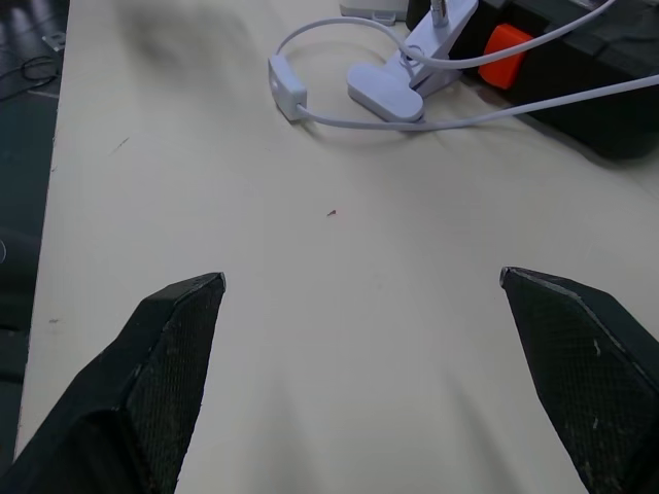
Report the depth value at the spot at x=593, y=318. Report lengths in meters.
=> 0.070 meters.
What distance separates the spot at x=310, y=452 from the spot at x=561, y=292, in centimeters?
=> 12.6 centimeters.
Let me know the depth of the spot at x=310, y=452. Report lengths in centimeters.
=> 16.5 centimeters.
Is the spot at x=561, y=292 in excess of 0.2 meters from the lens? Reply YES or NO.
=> NO.
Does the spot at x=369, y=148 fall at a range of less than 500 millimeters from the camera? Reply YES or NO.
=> YES.
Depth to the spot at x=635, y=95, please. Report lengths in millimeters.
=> 259 millimeters.
